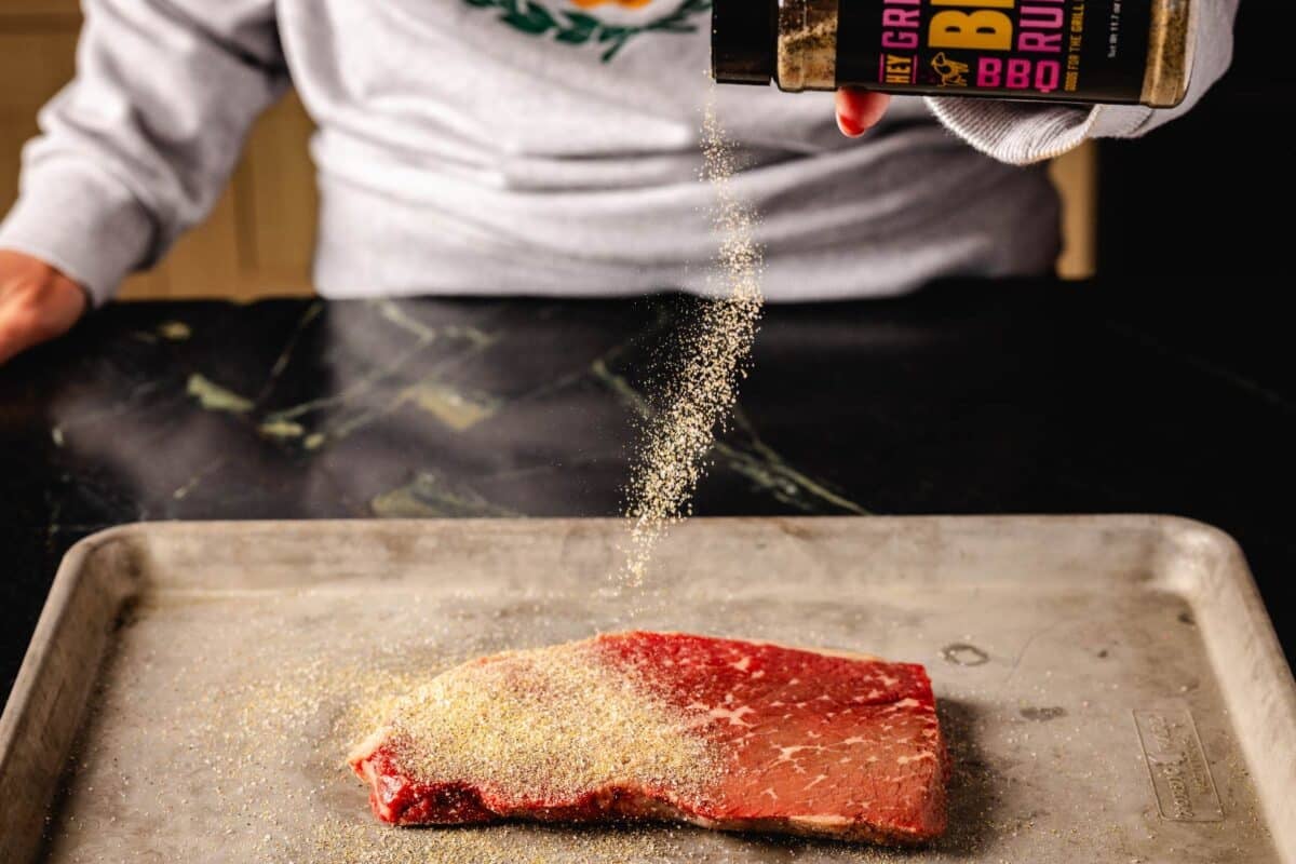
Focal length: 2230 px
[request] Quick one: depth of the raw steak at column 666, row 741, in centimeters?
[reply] 75.7
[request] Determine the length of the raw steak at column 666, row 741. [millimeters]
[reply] 195
